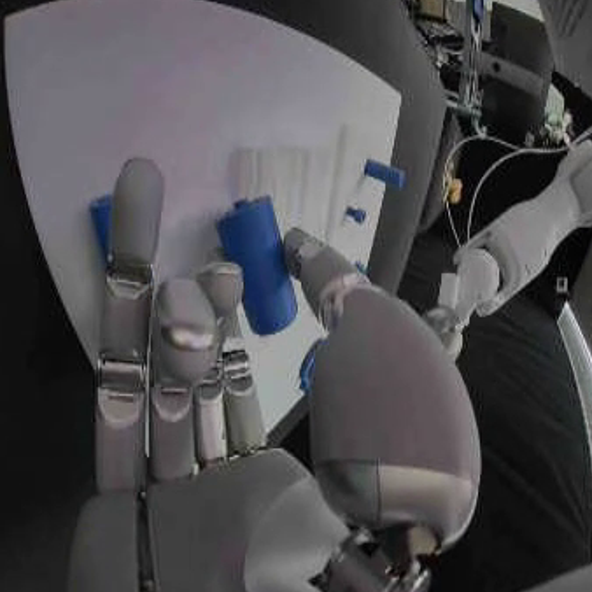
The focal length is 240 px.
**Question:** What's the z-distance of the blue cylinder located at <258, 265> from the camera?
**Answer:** 5.0 inches

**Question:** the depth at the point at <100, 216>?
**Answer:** 2.9 inches

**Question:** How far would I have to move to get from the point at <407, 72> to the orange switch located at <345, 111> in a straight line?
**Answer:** Can't see any orange switch

